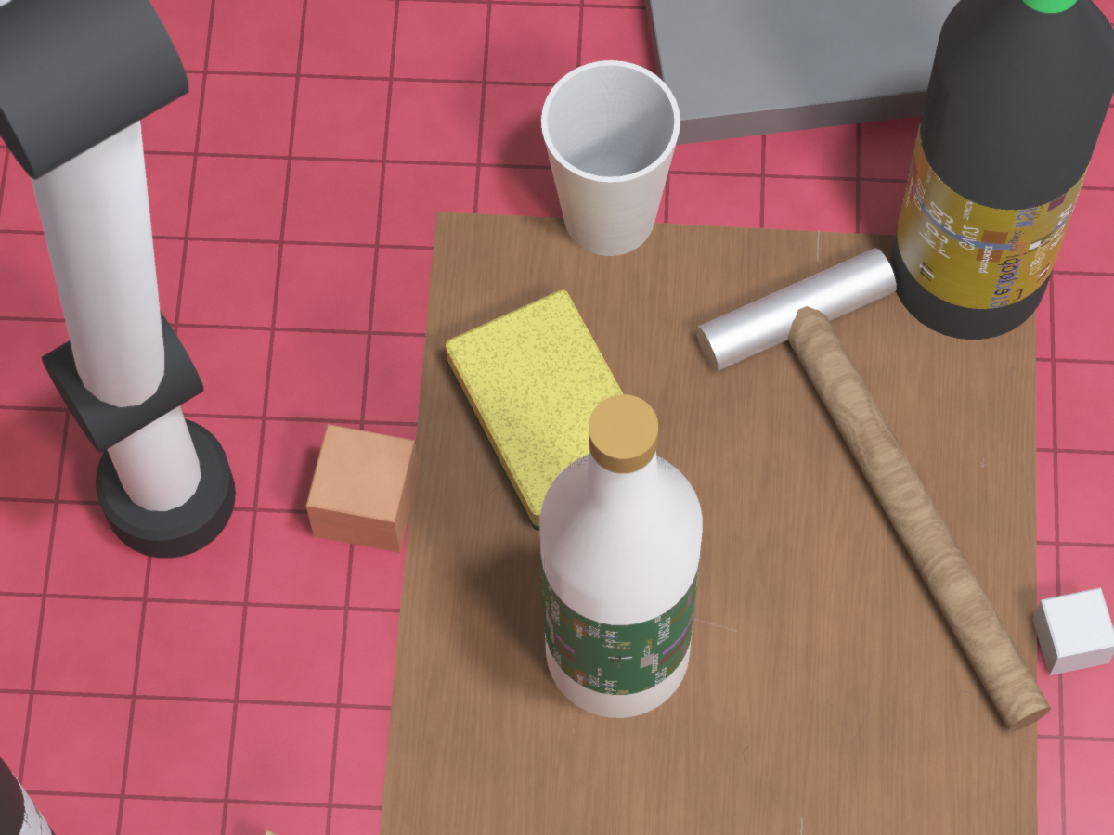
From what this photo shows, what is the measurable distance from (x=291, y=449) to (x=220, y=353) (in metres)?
0.071

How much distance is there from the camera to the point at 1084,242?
1555mm

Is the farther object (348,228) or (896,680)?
(348,228)

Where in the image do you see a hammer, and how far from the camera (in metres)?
(881, 457), 1.477 metres

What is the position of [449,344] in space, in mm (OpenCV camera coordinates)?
(-58, -40, 1505)

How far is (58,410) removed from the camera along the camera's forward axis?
152.2 centimetres

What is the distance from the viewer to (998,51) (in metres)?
1.298

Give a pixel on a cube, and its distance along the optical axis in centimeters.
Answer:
[1074, 631], 143.0 centimeters

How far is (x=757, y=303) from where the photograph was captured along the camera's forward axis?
151.5 cm

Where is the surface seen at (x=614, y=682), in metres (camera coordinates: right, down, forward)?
(0.029, 0.133, 1.392)

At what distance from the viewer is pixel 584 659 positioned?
1371 millimetres

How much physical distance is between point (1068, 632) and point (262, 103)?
549mm

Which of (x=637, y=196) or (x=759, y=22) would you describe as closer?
(x=637, y=196)

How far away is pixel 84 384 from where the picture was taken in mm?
1311

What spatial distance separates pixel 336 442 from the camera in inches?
57.50

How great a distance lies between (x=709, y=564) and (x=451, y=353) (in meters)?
0.180

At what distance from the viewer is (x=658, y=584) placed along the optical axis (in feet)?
4.186

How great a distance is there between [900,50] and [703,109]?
11.9 cm

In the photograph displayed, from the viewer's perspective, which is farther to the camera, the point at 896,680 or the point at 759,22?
the point at 759,22
